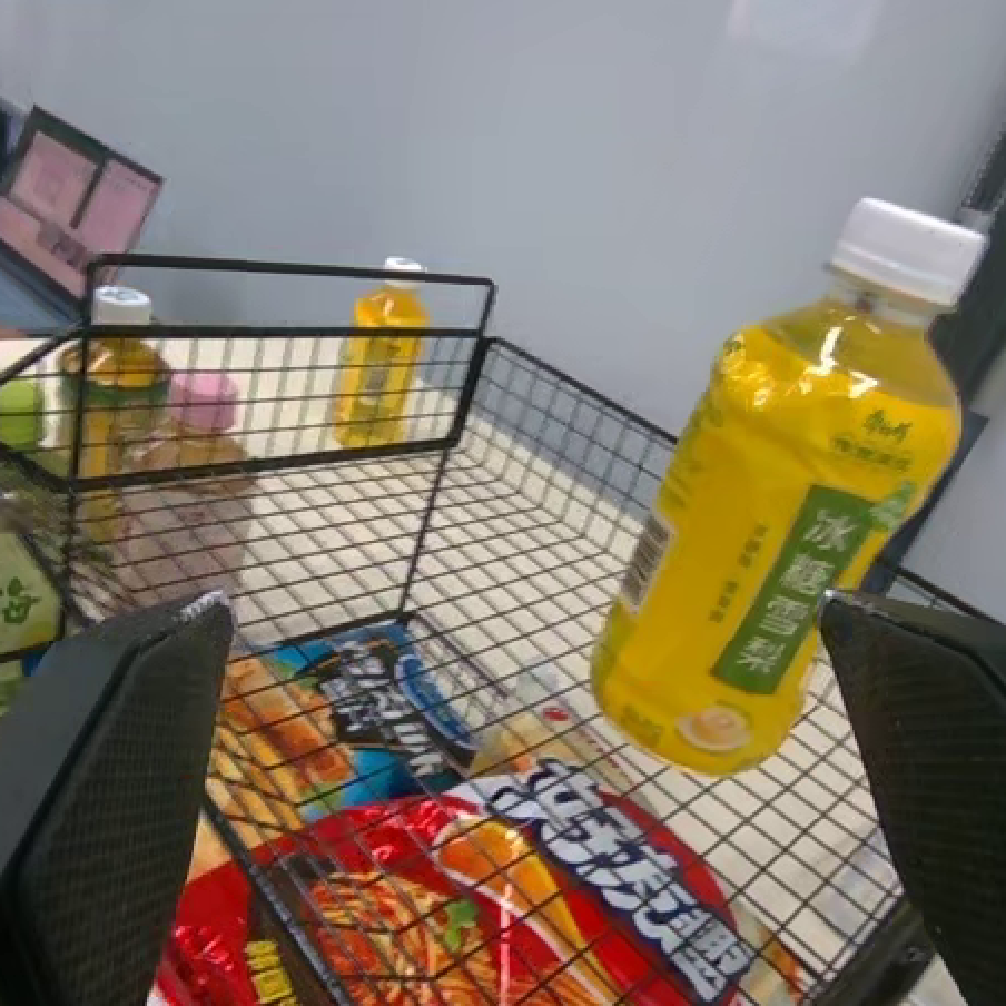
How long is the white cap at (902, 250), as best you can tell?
Best guess, 2.9 cm.

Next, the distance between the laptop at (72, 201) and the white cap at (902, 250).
117.8 cm

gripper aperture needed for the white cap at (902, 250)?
I'd put it at 1.7 cm.

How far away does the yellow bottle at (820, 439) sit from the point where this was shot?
I'd estimate 19.2 cm.

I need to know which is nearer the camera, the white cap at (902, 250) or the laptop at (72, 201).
The white cap is the nearer one.

